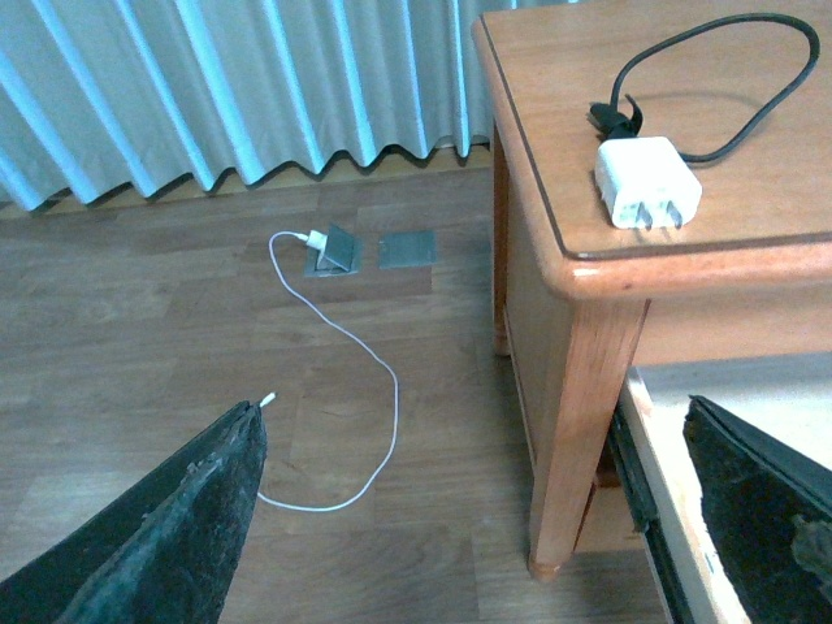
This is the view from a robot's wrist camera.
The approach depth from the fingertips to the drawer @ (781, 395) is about 242 mm.
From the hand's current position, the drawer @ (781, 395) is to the right.
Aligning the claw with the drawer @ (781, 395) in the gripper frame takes 279 mm to the right and 185 mm down.
